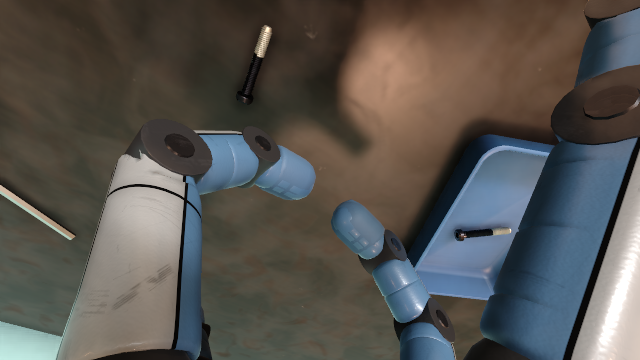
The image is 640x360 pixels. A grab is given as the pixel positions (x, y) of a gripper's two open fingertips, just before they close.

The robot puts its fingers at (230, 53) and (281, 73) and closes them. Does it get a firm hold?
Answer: Yes

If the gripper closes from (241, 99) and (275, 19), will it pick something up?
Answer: No

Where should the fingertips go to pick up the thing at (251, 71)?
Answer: [[213, 48], [293, 89]]

